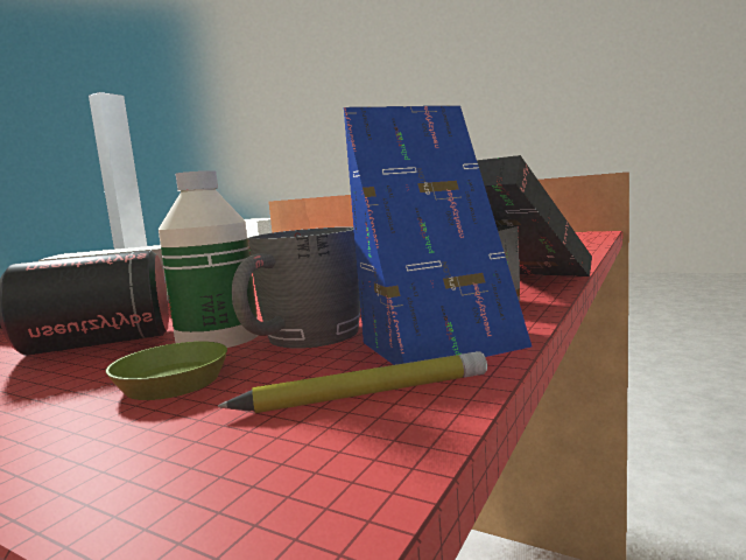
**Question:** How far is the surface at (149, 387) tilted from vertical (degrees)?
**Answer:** 26

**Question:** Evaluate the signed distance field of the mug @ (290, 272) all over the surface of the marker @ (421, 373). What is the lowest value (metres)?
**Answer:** 0.07

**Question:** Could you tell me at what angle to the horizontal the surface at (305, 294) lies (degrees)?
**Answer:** 86

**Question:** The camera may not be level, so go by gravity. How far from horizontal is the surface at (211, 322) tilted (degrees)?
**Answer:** 90

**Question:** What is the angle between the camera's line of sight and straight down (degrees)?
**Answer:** 80

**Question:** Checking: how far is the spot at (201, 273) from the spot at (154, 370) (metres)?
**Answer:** 0.08

